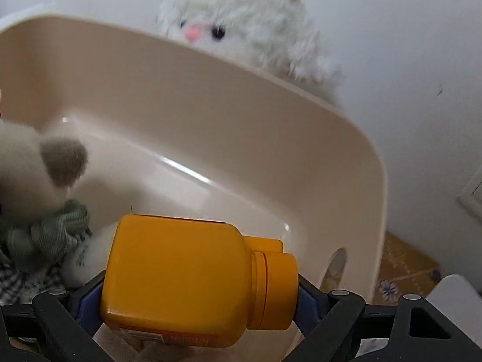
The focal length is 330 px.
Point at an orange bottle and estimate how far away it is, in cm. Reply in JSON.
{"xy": [181, 281], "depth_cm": 10.8}
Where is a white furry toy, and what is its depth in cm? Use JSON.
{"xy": [240, 14], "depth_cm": 19.6}
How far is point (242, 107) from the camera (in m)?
0.208
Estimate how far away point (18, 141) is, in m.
0.150
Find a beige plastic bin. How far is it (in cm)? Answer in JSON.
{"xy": [186, 133], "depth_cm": 25.0}
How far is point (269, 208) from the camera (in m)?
0.258
